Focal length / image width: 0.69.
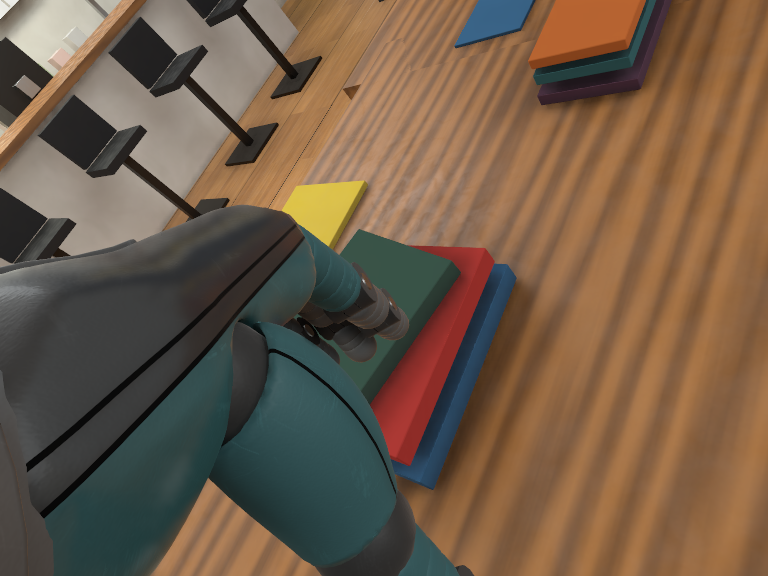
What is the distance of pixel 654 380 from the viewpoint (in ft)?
1.833

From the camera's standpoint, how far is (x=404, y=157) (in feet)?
3.451

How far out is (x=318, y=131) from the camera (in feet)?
10.615

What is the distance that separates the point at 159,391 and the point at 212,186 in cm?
387.7

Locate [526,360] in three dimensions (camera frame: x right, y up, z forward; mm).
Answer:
(174, -89, 656)

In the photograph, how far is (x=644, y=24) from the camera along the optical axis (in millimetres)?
798

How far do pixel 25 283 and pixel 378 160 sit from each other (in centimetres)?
106.6

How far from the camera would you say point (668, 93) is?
2.500ft

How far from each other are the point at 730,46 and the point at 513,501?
683mm

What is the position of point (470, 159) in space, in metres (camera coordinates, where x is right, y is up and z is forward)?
(0.151, 0.224, 0.932)

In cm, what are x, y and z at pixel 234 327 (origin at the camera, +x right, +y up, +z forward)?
(-2.5, -0.7, 9.1)

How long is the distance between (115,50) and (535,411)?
11.183ft

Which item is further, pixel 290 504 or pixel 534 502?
pixel 534 502

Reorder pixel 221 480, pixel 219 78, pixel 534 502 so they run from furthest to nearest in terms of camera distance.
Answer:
pixel 219 78
pixel 534 502
pixel 221 480

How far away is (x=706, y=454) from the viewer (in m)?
0.497

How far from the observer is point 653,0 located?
0.817 m

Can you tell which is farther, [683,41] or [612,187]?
[683,41]

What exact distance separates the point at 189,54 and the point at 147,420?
3.673m

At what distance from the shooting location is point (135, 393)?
0.064 m

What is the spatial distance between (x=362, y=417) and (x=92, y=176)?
349.6 centimetres

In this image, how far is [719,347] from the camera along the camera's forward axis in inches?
21.29

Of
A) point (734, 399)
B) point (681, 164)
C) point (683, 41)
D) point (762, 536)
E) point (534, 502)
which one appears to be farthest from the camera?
point (683, 41)
